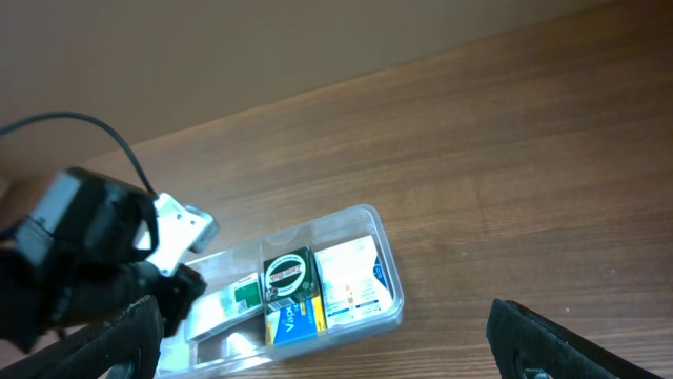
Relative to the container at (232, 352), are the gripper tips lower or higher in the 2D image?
The gripper tips are higher in the 2D image.
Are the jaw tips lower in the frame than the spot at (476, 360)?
No.
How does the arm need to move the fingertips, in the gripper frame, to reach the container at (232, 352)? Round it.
The gripper-frame move from the fingertips to the container at (232, 352) is 14cm to the left, 32cm down and 25cm forward.
